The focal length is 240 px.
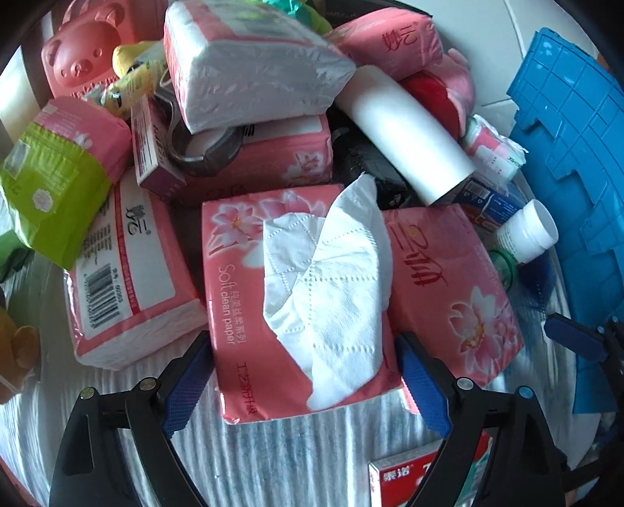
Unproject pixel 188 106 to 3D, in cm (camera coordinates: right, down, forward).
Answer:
(-5.3, -6.5, 8.1)

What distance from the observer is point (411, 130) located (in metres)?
0.120

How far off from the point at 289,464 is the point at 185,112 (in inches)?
7.68

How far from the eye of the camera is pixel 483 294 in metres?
0.113

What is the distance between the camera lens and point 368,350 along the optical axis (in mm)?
76

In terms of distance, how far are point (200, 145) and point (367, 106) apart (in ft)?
0.333

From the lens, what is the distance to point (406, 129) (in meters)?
0.121

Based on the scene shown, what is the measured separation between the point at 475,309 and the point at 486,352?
25 millimetres

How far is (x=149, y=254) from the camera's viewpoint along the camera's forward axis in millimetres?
100

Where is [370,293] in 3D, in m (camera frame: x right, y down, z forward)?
(0.020, 0.013, 0.079)

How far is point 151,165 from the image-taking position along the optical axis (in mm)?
99

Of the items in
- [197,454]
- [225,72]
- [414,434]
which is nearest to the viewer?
[225,72]

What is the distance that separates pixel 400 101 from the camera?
12.1 cm

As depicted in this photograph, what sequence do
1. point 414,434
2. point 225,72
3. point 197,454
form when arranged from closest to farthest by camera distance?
point 225,72 → point 197,454 → point 414,434

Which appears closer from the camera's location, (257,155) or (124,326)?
(124,326)

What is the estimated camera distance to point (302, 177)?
15.7 centimetres

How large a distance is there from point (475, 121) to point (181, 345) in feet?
0.980

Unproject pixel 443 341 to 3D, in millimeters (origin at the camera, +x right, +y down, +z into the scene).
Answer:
(63, 41, 98)

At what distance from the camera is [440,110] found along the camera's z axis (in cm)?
15.1

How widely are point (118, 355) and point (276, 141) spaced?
0.155 m

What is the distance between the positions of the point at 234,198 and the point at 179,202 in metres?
0.069

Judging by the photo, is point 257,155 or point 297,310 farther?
point 257,155
